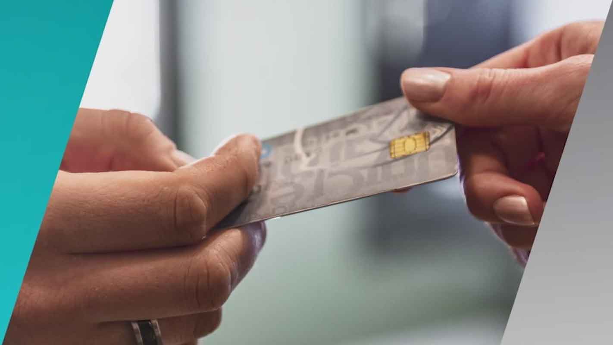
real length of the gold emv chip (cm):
1.3
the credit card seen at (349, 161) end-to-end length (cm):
7.8
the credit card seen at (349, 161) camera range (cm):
30.7
